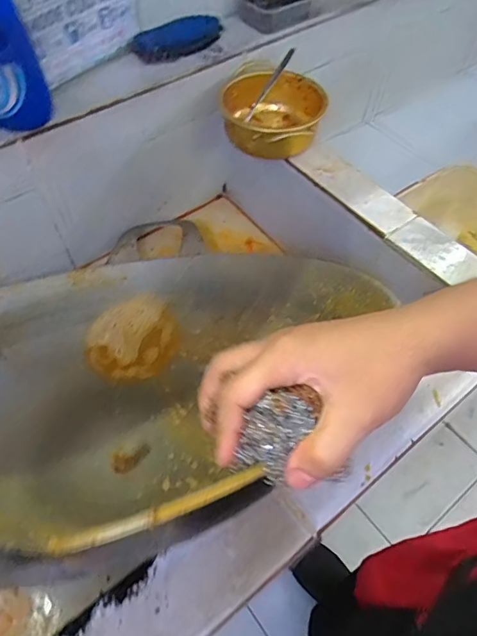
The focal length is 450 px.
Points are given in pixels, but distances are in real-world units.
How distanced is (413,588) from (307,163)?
0.588 m

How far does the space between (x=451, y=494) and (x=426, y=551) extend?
862 millimetres

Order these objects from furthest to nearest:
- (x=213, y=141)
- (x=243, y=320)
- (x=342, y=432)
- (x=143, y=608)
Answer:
(x=213, y=141) → (x=243, y=320) → (x=143, y=608) → (x=342, y=432)

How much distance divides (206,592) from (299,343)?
298 mm

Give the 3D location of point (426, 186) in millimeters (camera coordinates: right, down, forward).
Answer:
(343, -241, 826)

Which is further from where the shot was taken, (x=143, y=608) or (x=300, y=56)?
(x=300, y=56)

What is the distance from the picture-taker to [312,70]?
948 mm

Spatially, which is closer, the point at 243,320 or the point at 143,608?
the point at 143,608

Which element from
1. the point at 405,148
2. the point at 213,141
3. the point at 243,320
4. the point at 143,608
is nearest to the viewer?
the point at 143,608

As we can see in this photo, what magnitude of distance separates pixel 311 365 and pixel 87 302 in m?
0.618

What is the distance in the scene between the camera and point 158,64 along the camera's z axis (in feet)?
2.325

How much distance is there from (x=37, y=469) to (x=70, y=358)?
0.692ft

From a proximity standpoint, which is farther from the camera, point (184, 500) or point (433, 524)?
point (433, 524)

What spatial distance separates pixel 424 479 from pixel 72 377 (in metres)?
1.038

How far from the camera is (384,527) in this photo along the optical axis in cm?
124.1

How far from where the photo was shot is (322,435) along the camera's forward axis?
0.766 ft

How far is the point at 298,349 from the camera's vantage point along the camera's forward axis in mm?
253

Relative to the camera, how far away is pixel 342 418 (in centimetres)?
23.1

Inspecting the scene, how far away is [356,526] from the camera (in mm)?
1243

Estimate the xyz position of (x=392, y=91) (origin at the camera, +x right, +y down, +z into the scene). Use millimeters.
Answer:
(368, -541, 1077)

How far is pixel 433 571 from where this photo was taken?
1.494 feet

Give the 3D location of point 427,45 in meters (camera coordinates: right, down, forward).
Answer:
(0.415, -0.596, 0.989)

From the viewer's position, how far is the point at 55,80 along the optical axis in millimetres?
663
